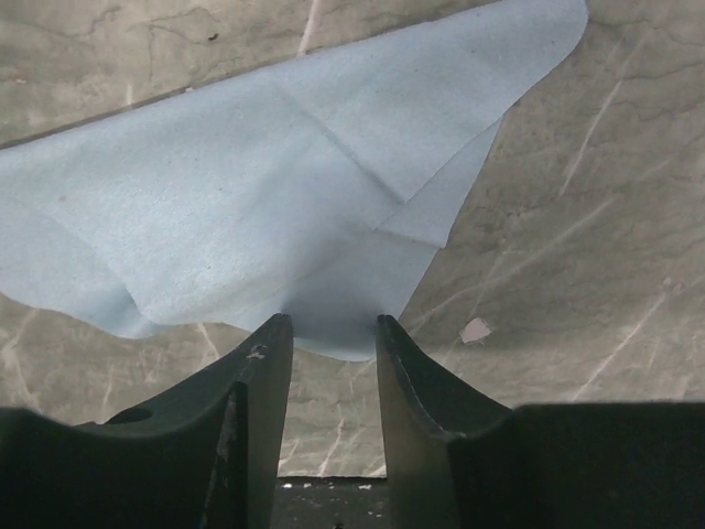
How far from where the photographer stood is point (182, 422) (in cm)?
6.7

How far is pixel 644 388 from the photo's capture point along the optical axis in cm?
16.7

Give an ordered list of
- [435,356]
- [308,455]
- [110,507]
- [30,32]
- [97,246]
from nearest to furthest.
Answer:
1. [110,507]
2. [30,32]
3. [97,246]
4. [435,356]
5. [308,455]

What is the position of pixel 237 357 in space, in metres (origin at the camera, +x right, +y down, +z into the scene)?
(-0.025, 0.020, 0.105)

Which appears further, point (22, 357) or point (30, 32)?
point (22, 357)

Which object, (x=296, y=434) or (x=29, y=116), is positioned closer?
(x=29, y=116)

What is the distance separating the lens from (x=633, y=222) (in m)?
0.135

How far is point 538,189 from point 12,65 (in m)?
0.138

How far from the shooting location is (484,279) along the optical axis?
144 millimetres

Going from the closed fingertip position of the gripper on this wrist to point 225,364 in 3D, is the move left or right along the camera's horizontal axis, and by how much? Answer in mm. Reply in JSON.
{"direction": "left", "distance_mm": 20}

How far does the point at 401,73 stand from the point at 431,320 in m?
0.075

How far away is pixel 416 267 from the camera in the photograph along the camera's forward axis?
0.142m

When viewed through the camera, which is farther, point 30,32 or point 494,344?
point 494,344

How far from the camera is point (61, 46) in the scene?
11.3 centimetres

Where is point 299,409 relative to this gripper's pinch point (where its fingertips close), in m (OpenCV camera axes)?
(-0.012, 0.034, 0.023)

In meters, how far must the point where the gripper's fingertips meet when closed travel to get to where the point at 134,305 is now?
0.062

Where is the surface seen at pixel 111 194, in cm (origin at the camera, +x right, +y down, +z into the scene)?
(-6.7, -1.9, 13.1)

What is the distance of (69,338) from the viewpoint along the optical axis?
0.157 meters

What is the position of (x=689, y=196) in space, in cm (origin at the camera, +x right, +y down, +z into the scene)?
(9.3, -1.9, 13.1)

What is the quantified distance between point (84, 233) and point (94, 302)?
25 millimetres

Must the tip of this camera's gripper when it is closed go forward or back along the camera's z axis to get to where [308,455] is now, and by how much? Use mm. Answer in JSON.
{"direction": "forward", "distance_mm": 35}

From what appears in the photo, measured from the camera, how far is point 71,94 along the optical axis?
4.66 inches

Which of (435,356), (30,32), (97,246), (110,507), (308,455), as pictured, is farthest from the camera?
(308,455)

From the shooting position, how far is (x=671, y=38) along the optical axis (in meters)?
0.112

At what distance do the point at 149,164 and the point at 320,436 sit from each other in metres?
0.113

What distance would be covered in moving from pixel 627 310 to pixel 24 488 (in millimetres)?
160

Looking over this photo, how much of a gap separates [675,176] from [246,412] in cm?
12.5
